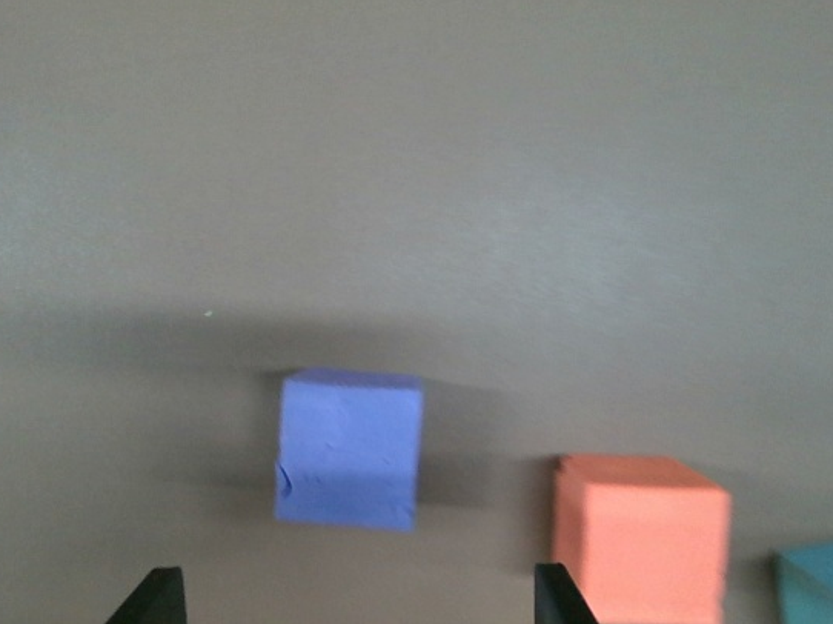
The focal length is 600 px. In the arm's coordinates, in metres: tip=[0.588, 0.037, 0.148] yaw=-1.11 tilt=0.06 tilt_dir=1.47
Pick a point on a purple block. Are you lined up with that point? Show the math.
Purple block: pixel (349, 448)
Spot straight below the gripper: (383, 480)
Gap right in the image ≈ -0.013 m
Gap up in the image ≈ 0.013 m
Image right, in the arm's axes = (cos(yaw), sin(yaw)) = (cos(-1.11), sin(-1.11)) = (0.445, -0.896)
Image up, in the arm's axes = (-sin(yaw), cos(yaw)) = (0.896, 0.445)
Move = gap right * image right + gap up * image up = -0.013 * (0.445, -0.896) + 0.013 * (0.896, 0.445) = (0.006, 0.017) m
Goal = tip + move = (0.588, 0.037) + (0.006, 0.017) = (0.594, 0.054) m
Distance to move = sqrt(0.006^2 + 0.017^2) = 0.018 m
Lined up (within 0.02 m)? 0.018 < 0.02, so yes
